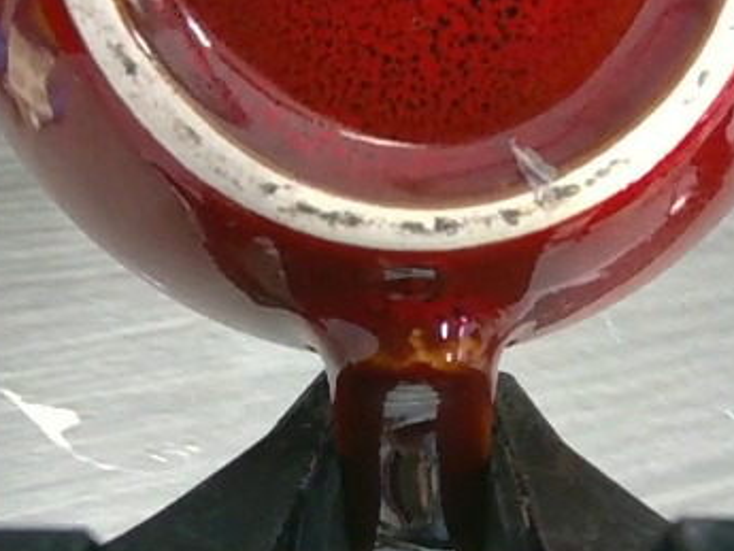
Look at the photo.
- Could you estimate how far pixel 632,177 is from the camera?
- It's roughly 10.0 cm from the lens.
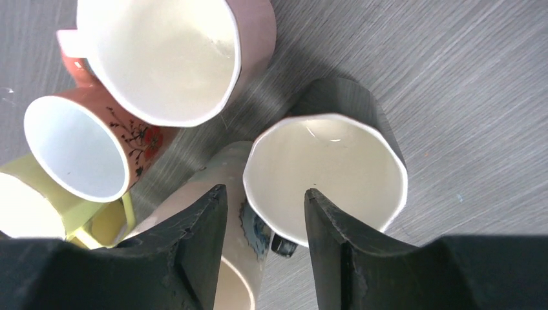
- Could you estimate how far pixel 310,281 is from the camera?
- It's roughly 34.8 cm from the lens.
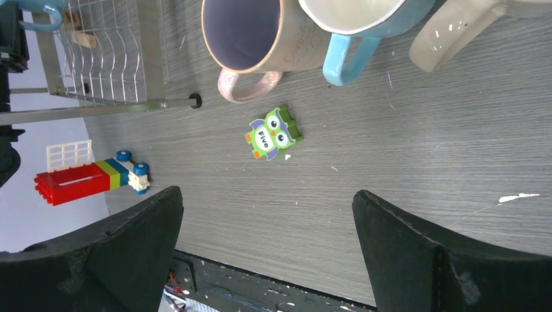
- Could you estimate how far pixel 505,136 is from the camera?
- It's roughly 24.4 cm from the lens.
